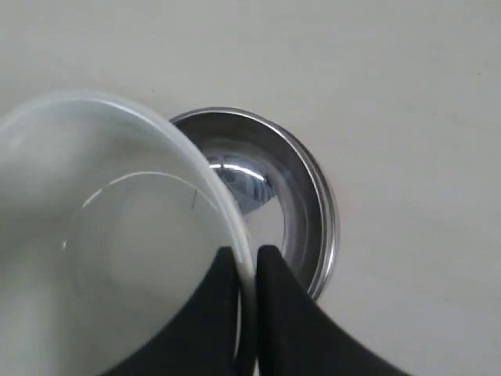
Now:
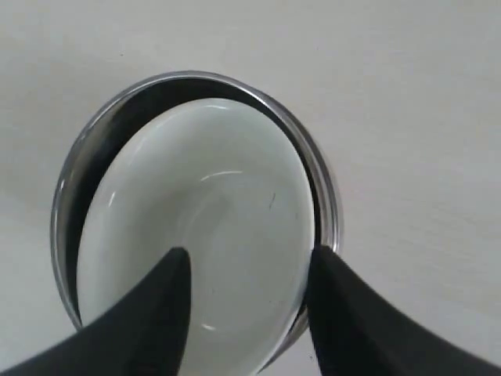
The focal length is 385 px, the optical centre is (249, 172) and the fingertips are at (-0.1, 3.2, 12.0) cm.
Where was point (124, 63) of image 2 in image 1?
[156, 97]
